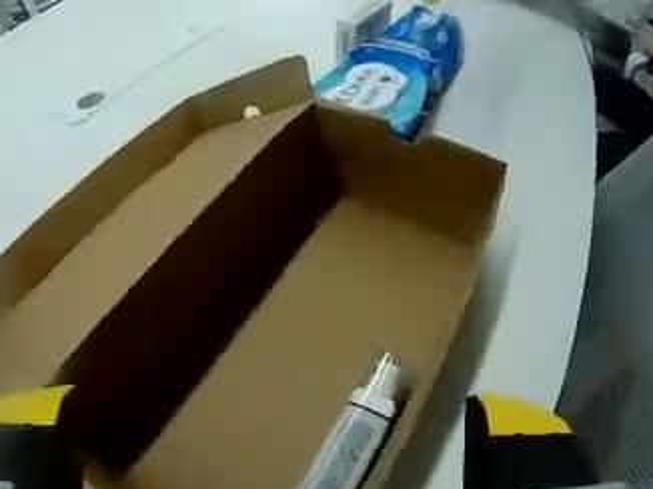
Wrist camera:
<question>Along the viewing direction, how far away is the spot at x=521, y=207?</question>
<answer>Roughly 366 mm.</answer>
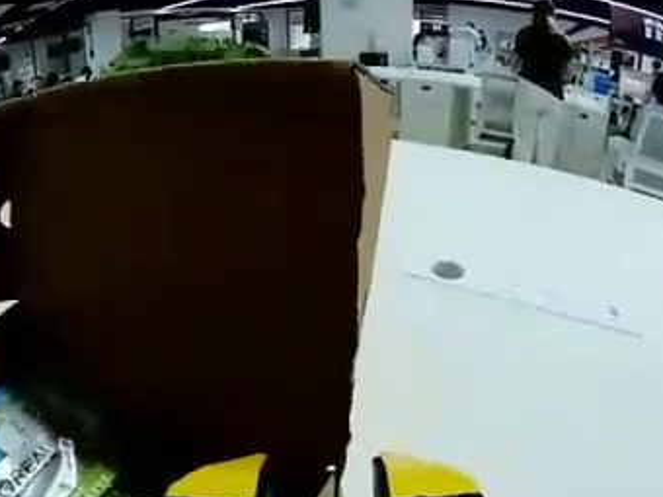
<question>Along the viewing direction, how far away is the spot at x=36, y=433?</question>
<answer>Roughly 212 mm.</answer>
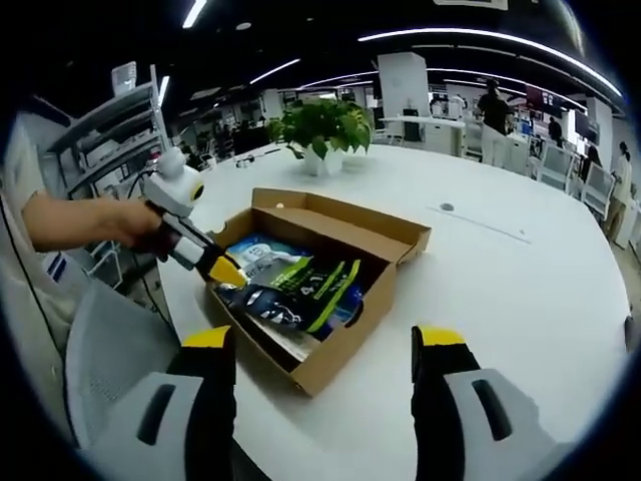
<question>Along the viewing direction, how far away is the spot at x=272, y=207?</question>
<answer>Roughly 435 mm.</answer>
